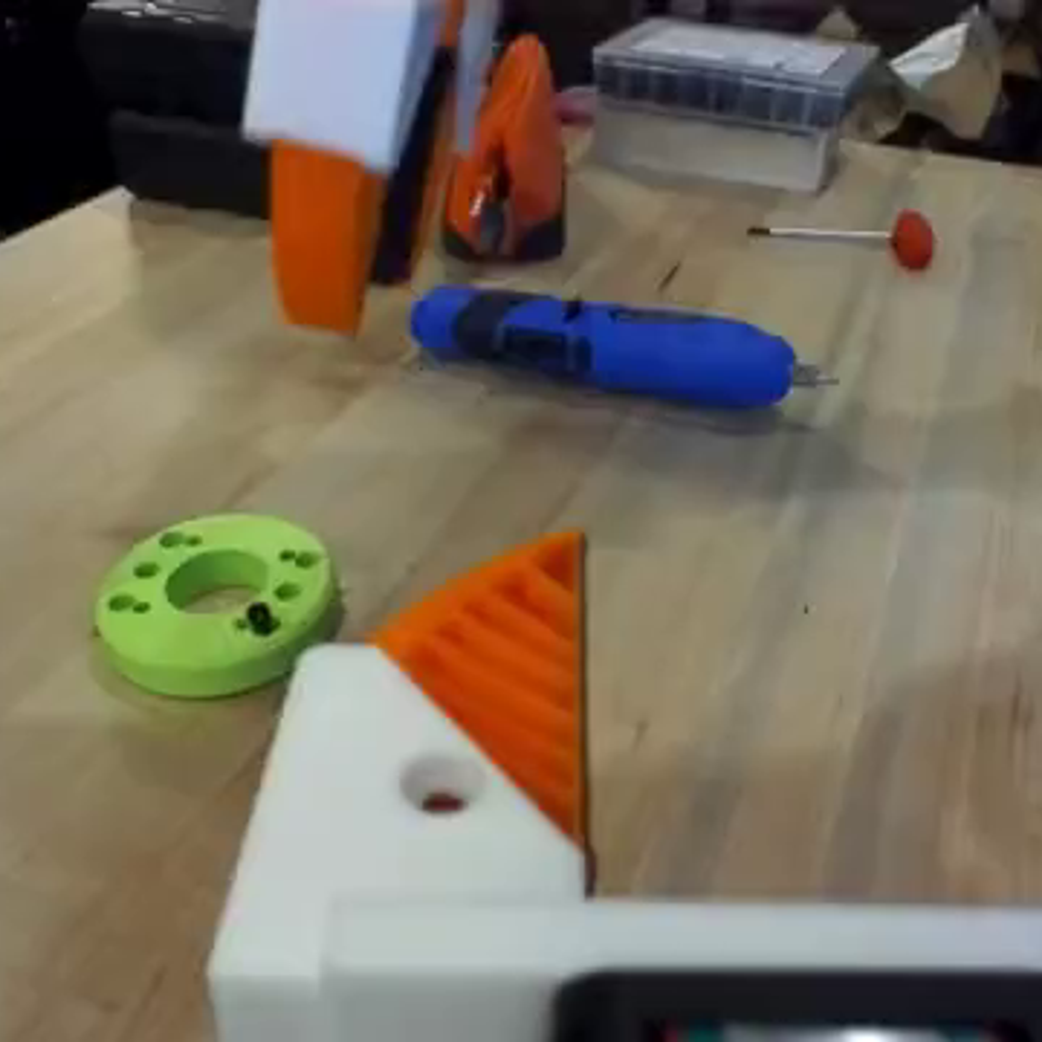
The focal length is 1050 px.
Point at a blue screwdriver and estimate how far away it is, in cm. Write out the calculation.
Location: (704, 360)
Edge pixels: (411, 323), (824, 375)
Apparent size = sqrt((824 - 411)^2 + (375 - 323)^2) = 416 px
True size: about 22.7 cm
Distance from the camera = focal length * true size / apparent size = 1050 * 22.7 / 416 = 57.3 cm
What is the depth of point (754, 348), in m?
0.524
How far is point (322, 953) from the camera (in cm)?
11.0
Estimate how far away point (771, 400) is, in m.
0.533
